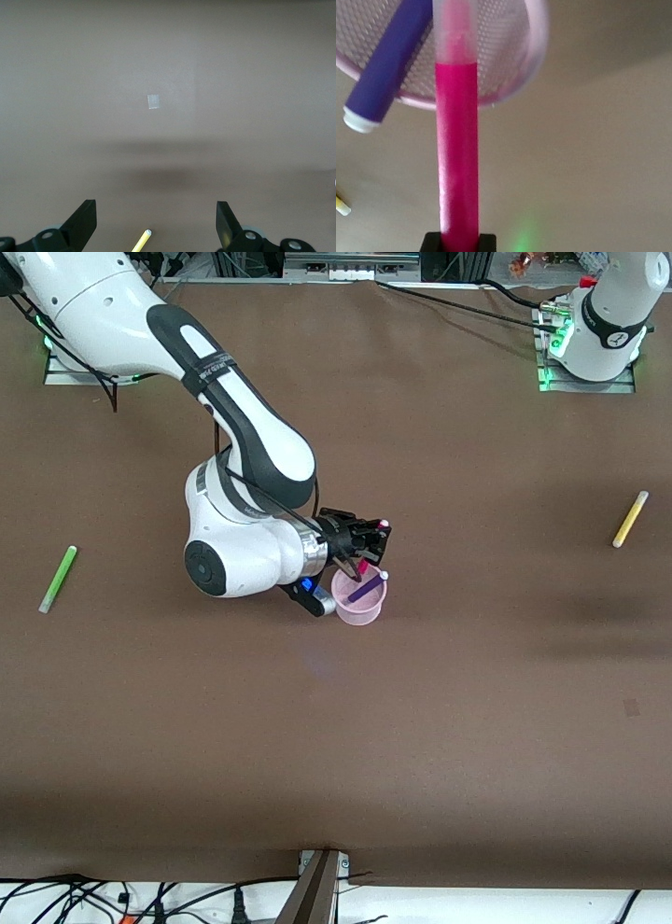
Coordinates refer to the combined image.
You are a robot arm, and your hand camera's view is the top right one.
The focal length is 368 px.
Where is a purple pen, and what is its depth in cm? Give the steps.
Pixel: (405, 36)
Opposite edges: (392, 16), (424, 33)
Apparent size = sqrt((424 - 392)^2 + (33 - 16)^2) = 36 px
Real size: about 1.3 cm
Distance from the camera = focal length * real size / apparent size = 368 * 1.3 / 36 = 13.3 cm
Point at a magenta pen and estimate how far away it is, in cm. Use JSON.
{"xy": [457, 150], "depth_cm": 12.5}
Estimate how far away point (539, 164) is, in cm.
35.8
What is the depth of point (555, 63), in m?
0.25
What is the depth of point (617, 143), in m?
0.30
